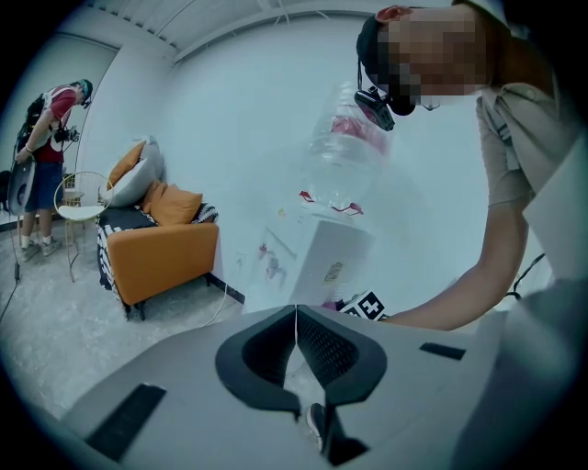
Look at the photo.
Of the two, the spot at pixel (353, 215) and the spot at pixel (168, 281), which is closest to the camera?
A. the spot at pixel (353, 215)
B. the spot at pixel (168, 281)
A
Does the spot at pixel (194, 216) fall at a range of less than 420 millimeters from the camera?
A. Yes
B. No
B
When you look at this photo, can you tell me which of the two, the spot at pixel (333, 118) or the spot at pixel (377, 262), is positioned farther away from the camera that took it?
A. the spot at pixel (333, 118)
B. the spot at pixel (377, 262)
B
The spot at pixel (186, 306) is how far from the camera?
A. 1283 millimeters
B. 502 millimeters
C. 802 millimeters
C
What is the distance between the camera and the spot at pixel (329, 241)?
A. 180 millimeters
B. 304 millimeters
B
